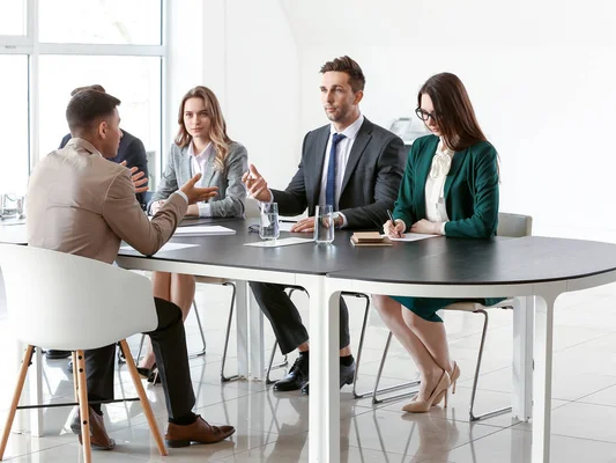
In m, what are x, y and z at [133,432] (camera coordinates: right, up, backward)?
(-0.64, -0.74, -4.11)

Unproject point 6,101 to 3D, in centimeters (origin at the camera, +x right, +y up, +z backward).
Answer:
(-224, 96, -827)

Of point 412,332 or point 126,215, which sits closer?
point 126,215

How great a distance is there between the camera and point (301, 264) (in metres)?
3.46

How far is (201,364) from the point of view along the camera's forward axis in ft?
17.1

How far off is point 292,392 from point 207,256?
1222mm

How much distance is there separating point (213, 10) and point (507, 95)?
8.42ft

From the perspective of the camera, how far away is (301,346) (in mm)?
4785

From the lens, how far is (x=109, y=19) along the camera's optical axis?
913 cm

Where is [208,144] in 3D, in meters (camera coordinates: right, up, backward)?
(-0.44, 0.39, -4.99)

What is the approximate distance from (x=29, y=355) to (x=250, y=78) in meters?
6.41

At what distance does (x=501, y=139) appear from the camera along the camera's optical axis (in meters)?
9.48

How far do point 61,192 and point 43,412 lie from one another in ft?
3.50

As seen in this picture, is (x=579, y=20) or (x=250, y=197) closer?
(x=250, y=197)

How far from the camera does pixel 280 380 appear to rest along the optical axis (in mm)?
4796

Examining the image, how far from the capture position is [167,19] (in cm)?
946

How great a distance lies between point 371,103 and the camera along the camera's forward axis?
10.1m

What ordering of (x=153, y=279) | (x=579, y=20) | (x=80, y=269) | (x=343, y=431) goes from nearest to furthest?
(x=80, y=269), (x=343, y=431), (x=153, y=279), (x=579, y=20)

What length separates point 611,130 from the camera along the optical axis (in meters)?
8.89

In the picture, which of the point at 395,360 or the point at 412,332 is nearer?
the point at 412,332

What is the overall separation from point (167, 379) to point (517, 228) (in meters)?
1.57

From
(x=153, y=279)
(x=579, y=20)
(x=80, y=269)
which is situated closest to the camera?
(x=80, y=269)

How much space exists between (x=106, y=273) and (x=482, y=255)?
1224mm
